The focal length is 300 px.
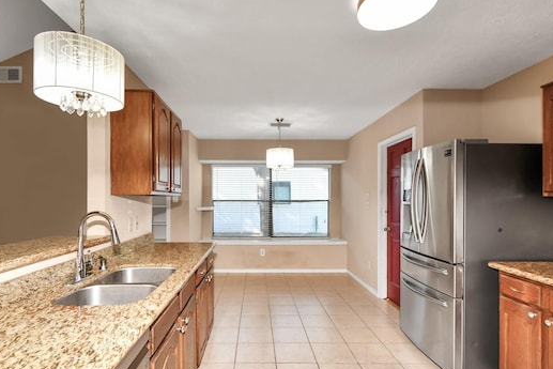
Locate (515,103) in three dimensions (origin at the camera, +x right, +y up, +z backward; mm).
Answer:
(2194, 748, -2911)

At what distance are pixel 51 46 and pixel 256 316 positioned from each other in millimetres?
3221

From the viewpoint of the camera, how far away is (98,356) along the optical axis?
2.84 ft

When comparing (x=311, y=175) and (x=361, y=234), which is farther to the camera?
(x=311, y=175)

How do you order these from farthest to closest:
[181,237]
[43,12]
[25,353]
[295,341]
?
[181,237], [295,341], [43,12], [25,353]

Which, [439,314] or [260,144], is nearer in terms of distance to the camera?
[439,314]

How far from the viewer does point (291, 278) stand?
518 centimetres

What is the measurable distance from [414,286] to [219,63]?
2664 millimetres

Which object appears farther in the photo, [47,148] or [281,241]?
[281,241]

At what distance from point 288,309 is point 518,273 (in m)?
2.41

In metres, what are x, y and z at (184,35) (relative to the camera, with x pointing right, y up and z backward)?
(-0.65, 1.03, -2.05)

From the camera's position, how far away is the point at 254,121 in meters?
4.39

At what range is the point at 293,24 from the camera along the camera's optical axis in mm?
1958

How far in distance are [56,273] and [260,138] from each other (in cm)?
432

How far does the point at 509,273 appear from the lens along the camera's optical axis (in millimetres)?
2158

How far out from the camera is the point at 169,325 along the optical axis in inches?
57.7

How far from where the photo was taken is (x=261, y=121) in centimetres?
440

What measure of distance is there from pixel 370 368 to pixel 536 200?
1.84 m

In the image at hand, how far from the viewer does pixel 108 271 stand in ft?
6.24

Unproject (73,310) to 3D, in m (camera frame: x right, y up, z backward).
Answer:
(-0.89, -0.55, -1.21)

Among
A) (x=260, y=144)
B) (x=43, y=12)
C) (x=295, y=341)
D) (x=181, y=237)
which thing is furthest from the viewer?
(x=260, y=144)

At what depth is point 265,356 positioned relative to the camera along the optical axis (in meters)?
2.58

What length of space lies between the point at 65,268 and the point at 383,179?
3806mm
